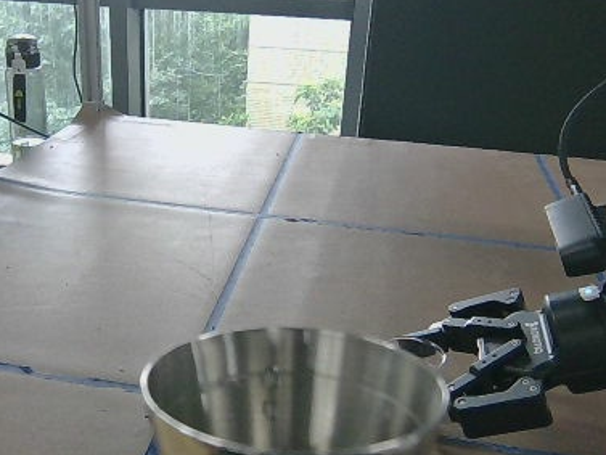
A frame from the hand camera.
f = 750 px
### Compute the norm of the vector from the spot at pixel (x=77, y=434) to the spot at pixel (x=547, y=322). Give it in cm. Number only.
35.3

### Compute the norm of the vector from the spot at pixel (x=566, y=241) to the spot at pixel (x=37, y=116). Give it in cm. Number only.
106.6

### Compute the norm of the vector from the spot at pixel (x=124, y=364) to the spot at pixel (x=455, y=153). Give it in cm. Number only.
80.6

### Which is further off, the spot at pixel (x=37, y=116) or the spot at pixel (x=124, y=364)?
spot at pixel (x=37, y=116)

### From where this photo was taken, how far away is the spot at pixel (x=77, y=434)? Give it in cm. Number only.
54.9

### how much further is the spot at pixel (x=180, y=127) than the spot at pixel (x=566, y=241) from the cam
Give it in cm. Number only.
80.7

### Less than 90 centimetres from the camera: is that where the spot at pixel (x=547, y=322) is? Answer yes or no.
Yes

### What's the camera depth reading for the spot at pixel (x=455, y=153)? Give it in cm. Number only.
129.0

